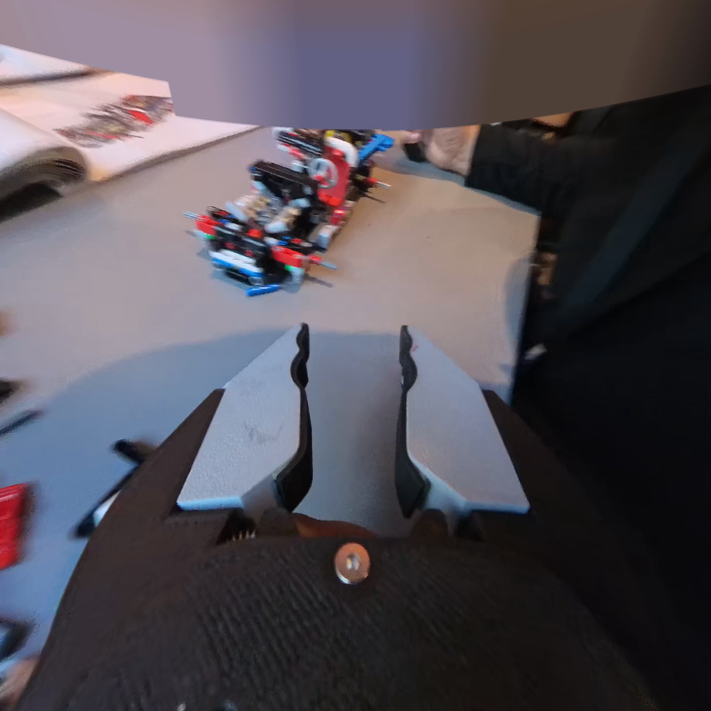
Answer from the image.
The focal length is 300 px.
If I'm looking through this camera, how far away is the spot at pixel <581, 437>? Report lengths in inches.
7.7 inches
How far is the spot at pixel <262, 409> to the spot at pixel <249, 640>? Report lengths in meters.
0.051 meters
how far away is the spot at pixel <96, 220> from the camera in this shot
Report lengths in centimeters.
24.1 centimeters
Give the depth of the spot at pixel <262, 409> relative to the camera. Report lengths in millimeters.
85 millimeters
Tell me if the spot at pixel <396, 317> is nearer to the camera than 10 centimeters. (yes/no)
No
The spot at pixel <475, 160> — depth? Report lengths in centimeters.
38.5 centimeters
